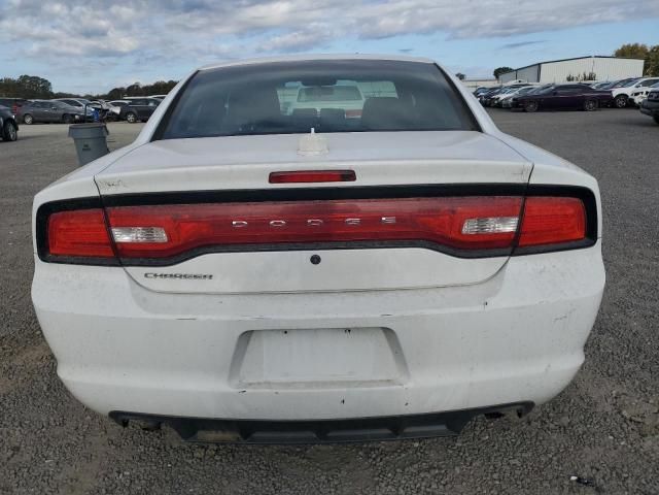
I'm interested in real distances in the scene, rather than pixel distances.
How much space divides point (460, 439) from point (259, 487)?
2.87 feet

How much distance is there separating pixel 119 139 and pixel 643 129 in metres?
16.8

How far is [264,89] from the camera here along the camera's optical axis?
2.81 metres

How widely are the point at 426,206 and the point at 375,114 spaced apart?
106 cm

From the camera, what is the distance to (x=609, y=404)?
8.54 feet

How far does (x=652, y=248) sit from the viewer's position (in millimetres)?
4953

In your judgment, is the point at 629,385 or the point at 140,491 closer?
the point at 140,491

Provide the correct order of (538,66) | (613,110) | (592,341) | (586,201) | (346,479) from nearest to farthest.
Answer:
(586,201)
(346,479)
(592,341)
(613,110)
(538,66)

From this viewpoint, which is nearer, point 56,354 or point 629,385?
point 56,354

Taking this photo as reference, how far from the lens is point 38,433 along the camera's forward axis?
2.49 metres

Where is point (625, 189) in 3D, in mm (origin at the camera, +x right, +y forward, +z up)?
(4087, 7727, 803)

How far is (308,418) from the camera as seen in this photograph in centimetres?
176

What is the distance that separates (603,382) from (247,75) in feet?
7.90

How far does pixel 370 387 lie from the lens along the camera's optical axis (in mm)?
1733

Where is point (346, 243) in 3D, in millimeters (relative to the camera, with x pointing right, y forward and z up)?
(51, 1689, 11)

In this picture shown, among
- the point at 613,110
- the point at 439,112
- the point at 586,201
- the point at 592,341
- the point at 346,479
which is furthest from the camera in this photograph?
the point at 613,110

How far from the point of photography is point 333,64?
10.0ft

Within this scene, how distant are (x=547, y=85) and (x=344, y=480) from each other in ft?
123

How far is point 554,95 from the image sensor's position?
32.2 metres

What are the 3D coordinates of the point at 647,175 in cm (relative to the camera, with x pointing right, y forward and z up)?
(496, 874, 112)

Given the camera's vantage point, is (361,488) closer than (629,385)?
Yes

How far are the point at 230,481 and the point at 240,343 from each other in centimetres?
77

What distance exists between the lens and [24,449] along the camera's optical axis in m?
2.38
